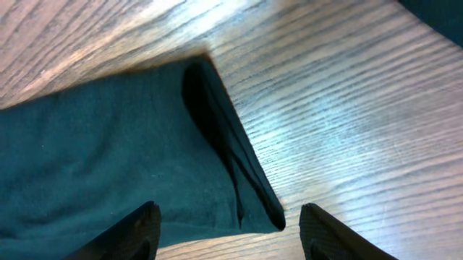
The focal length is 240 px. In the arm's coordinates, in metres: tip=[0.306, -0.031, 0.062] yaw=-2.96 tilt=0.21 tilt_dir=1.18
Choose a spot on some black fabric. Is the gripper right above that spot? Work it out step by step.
Black fabric: at (131, 140)
Where the gripper would land: (242, 121)
Offset right in the image ≈ -0.083 m
Offset up in the image ≈ -0.024 m
Image right, in the arm's axes = (cos(yaw), sin(yaw)) = (cos(-2.96), sin(-2.96)) = (-0.984, -0.181)
Image up, in the arm's axes = (-sin(yaw), cos(yaw)) = (0.181, -0.984)
Move = offset right * image right + offset up * image up = -0.083 * (-0.984, -0.181) + (-0.024) * (0.181, -0.984) = (0.077, 0.039) m
Target = tip + move = (0.306, -0.031) + (0.077, 0.039) = (0.383, 0.008) m
Length of the move = sqrt(0.077^2 + 0.039^2) = 0.086 m
Lined up (within 0.02 m)? 0.086 >= 0.02, so no
